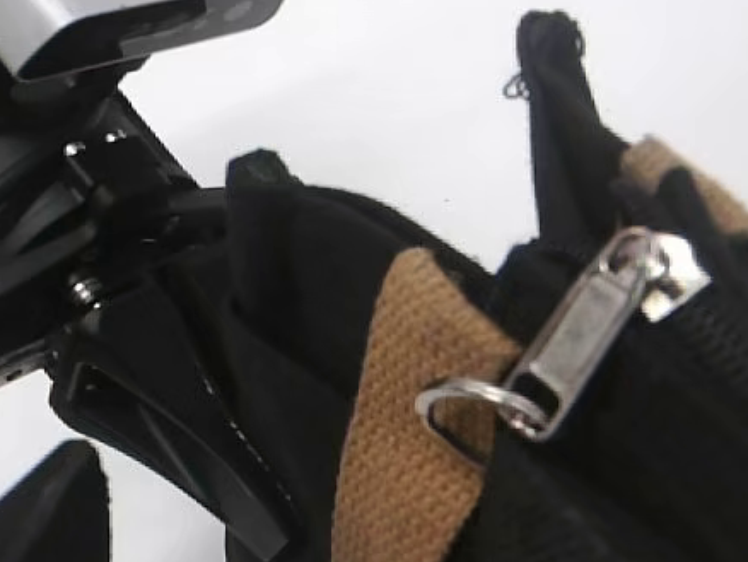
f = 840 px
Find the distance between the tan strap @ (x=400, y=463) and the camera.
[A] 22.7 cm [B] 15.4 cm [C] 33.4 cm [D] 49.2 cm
B

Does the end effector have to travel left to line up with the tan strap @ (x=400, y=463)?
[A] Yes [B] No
B

